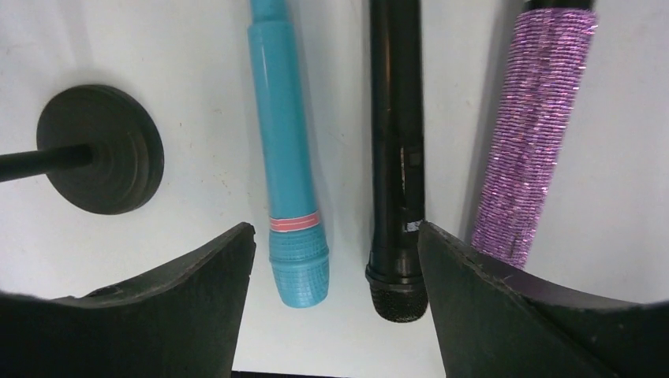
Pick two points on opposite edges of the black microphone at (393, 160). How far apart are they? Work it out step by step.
Actual span ≈ 3.3 cm
Endpoints: (372, 161), (423, 160)
Apparent span = √((423 − 372)² + (161 − 160)²) = 51 px
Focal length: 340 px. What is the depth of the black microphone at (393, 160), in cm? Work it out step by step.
Distance = focal length × actual span ÷ apparent span = 340 × 3.3 ÷ 51 = 22.0 cm
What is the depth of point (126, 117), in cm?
26.7
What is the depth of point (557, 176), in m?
0.24
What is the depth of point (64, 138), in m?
0.28
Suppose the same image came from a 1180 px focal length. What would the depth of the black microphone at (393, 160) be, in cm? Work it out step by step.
Distance = focal length × actual span ÷ apparent span = 1180 × 3.3 ÷ 51 = 76.4 cm
